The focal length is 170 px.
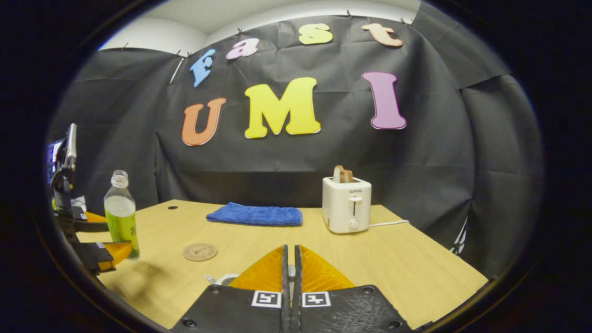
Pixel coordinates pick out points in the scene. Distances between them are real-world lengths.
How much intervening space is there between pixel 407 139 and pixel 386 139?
0.101 metres

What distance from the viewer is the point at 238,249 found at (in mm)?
355

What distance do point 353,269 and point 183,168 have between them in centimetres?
97.4

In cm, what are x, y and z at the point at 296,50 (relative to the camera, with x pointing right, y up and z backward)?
(0.5, 73.1, -70.1)

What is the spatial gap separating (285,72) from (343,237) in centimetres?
83.8

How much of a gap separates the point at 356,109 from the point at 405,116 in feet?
0.716

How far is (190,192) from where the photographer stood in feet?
2.660

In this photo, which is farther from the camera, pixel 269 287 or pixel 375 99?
pixel 375 99

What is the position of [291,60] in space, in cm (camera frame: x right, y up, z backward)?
(-2.3, 63.2, -70.4)

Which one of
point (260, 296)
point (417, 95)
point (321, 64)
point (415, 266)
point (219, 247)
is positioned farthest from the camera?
point (321, 64)

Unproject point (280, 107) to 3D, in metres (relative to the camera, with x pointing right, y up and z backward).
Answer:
(-0.068, 0.308, -0.710)

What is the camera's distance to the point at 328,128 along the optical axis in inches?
26.01

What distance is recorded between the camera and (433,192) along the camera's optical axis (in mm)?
536

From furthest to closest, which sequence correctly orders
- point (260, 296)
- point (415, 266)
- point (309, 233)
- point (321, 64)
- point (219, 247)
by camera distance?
point (321, 64) > point (309, 233) > point (219, 247) > point (415, 266) > point (260, 296)

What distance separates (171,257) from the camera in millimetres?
256

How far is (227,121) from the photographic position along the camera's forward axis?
767mm

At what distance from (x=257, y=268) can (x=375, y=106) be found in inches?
27.72

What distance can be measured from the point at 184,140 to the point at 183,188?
330 mm

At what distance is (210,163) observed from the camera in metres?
0.770

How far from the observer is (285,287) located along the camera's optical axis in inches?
2.88

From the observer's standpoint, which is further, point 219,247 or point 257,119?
point 257,119

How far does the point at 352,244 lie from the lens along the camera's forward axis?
1.239 ft

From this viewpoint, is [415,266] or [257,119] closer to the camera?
[415,266]
